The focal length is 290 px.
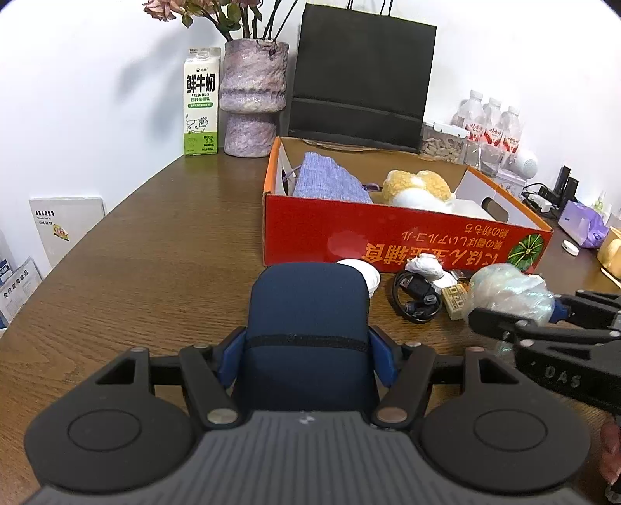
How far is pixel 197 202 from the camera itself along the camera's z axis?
0.37m

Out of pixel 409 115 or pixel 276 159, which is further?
pixel 409 115

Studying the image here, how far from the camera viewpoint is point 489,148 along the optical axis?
55.4 cm

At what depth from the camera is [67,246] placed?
31.84 inches

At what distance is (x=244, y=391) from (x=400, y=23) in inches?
23.73

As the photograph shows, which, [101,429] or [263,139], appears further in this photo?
[263,139]

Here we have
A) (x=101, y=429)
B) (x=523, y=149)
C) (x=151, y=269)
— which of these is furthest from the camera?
(x=523, y=149)

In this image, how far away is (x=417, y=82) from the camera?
0.45 metres

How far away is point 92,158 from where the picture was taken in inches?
25.40

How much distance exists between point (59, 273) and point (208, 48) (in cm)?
51.4

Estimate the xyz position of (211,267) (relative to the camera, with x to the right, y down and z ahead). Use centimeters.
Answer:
(-8.9, 0.7, 25.8)

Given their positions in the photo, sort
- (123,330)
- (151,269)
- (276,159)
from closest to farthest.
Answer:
(123,330) → (151,269) → (276,159)

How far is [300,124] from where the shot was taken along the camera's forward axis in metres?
0.51

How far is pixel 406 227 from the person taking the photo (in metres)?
0.24

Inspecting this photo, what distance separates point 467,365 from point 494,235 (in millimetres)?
224

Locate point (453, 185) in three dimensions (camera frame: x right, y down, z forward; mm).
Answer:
(258, -132, 457)

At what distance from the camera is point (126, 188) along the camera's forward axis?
2.317ft

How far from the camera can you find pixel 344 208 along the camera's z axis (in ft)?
0.74

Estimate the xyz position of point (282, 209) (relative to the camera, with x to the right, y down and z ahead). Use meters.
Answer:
(-0.020, -0.040, 0.226)

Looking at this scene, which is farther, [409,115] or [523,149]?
[523,149]

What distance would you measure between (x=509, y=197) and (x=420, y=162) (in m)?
0.16

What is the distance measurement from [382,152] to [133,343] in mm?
416

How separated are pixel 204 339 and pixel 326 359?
0.12 metres
